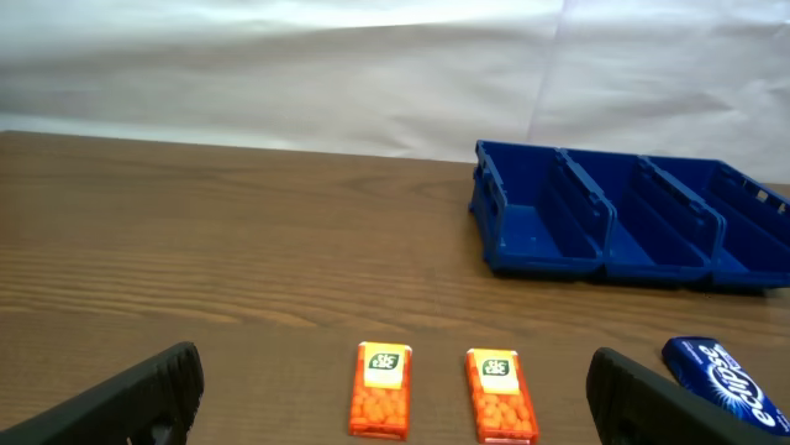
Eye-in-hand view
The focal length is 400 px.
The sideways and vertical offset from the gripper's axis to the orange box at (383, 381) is 0.010 metres to the left and 0.140 metres down.
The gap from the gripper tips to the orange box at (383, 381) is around 0.185 metres.
